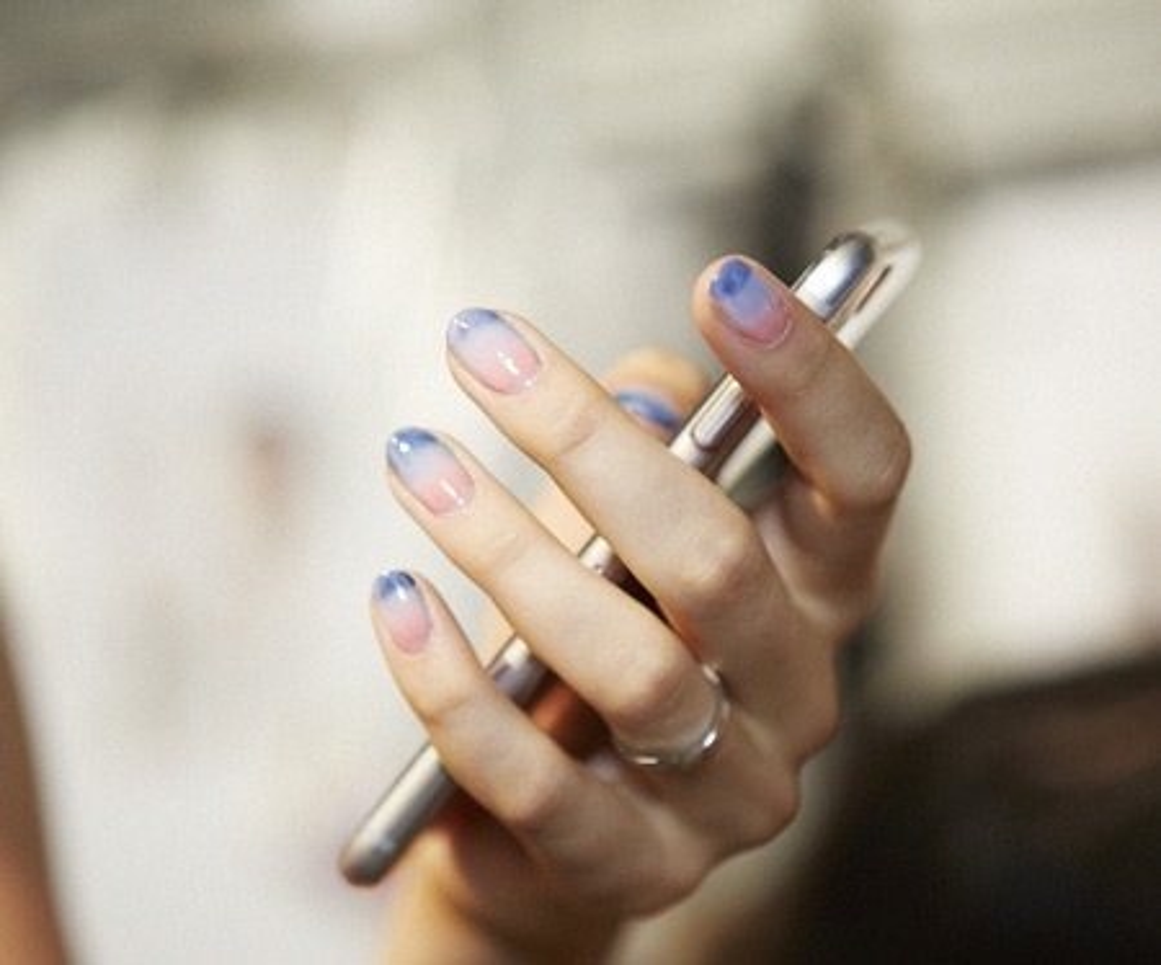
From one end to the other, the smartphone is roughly 13.8 cm.
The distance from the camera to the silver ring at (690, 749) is 30.2 cm.
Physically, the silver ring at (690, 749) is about 1.8 cm in length.
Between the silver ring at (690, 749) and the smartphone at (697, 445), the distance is 5.0 cm.
